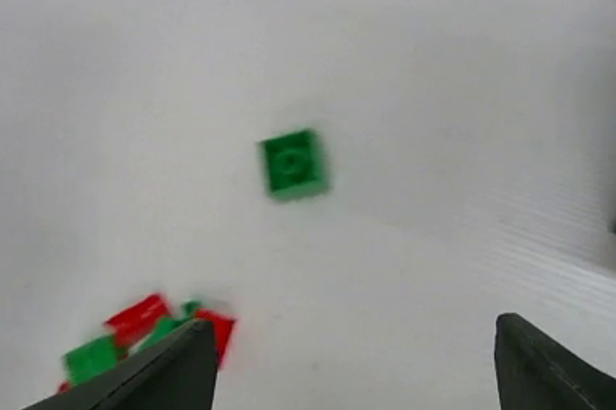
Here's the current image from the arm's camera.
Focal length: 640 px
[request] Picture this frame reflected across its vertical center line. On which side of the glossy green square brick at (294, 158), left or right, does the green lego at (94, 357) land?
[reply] Right.
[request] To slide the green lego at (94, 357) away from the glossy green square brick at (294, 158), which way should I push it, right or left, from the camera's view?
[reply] Left.
